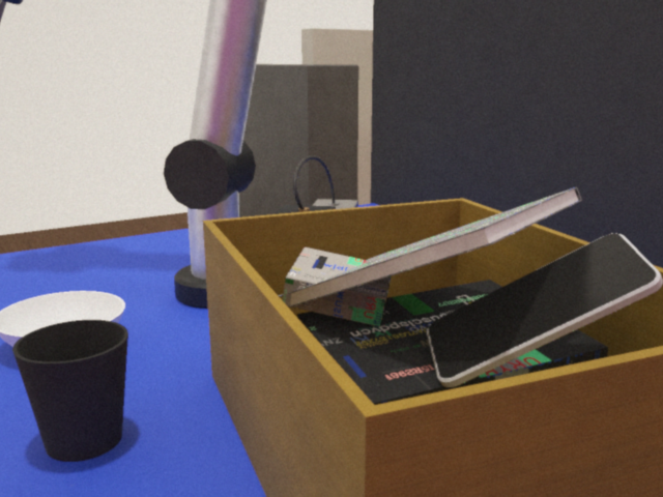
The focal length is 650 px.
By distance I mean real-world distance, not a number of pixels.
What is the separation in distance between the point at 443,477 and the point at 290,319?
0.442 ft

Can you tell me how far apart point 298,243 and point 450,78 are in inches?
27.96

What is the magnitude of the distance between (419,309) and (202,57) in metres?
0.46

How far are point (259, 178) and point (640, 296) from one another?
6.598 ft

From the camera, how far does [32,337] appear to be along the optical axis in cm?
56.9

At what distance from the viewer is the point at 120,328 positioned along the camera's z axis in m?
0.58

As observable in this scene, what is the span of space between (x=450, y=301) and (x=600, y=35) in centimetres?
60.4

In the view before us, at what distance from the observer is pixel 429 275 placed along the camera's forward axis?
2.474ft

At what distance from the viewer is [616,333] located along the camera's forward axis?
1.763 feet

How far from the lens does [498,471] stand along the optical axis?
329 mm

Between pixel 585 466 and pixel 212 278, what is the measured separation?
0.39 meters

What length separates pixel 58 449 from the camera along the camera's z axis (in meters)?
0.55

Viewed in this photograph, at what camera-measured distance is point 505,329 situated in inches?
17.82

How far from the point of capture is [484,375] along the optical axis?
0.46 metres

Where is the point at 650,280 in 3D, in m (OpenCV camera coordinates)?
(0.204, 0.020, 0.413)

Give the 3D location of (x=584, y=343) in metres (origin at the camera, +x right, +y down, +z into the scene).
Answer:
(0.198, 0.074, 0.506)

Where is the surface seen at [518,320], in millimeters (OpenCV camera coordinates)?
(131, 50, 453)

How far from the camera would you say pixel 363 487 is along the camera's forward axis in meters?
0.30
